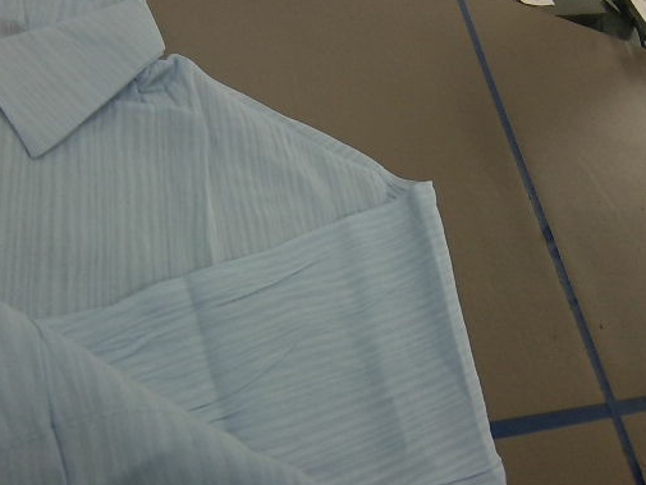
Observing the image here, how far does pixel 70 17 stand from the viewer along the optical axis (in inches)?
12.28

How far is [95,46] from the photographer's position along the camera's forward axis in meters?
0.31

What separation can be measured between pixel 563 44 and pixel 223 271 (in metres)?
0.49

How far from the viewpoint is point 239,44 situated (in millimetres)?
377

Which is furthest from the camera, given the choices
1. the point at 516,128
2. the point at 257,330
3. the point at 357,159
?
the point at 516,128

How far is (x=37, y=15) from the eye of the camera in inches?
11.90

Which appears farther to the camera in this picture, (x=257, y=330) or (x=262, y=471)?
(x=257, y=330)

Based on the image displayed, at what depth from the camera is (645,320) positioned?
1.569ft

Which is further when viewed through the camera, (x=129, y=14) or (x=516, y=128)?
(x=516, y=128)

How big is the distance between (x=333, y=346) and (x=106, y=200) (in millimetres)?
135

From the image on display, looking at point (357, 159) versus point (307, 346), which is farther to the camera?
point (357, 159)

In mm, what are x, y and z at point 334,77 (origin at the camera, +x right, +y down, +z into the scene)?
(8, -114, 411)

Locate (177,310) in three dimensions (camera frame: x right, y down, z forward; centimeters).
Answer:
(-6.7, 3.1, 27.2)

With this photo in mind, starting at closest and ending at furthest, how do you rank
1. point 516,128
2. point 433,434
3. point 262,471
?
point 262,471, point 433,434, point 516,128

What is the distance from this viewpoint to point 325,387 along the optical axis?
0.30 meters

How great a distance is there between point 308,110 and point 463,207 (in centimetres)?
13.0

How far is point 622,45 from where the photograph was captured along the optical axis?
0.71 meters

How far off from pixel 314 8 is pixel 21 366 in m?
0.33

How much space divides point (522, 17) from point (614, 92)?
0.13 meters

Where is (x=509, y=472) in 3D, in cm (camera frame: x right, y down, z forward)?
(10.4, 12.9, 34.1)

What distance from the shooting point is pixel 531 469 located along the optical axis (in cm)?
35.0

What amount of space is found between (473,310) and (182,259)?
0.637 feet

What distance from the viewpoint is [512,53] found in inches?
22.01
